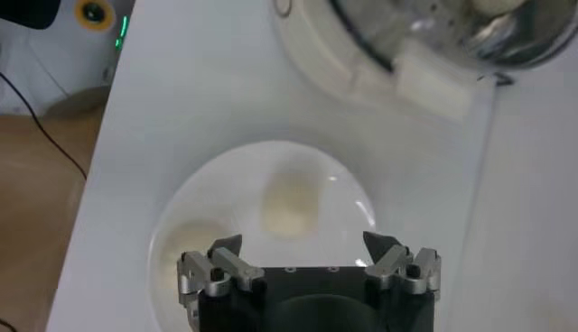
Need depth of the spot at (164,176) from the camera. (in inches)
14.4

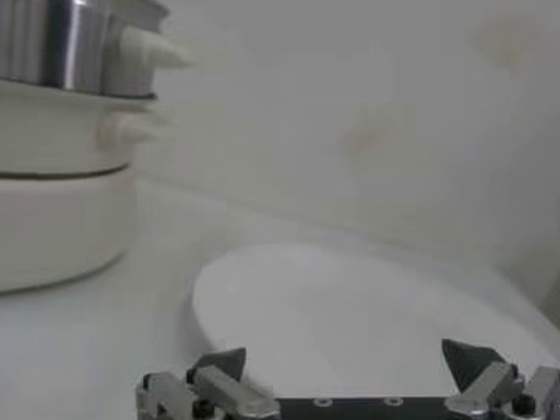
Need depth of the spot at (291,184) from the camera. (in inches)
29.0

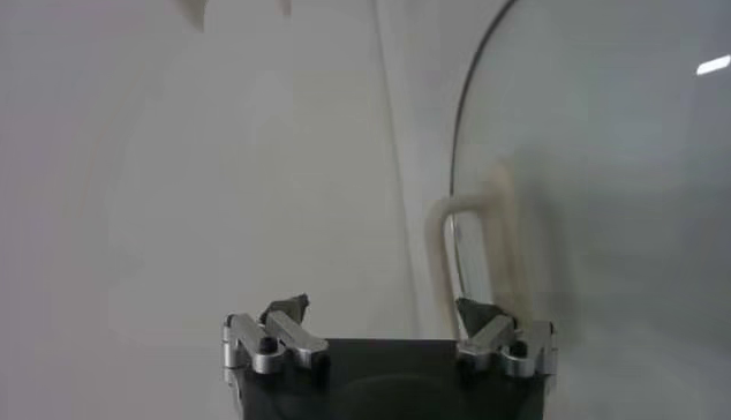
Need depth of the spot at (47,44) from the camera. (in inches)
19.7

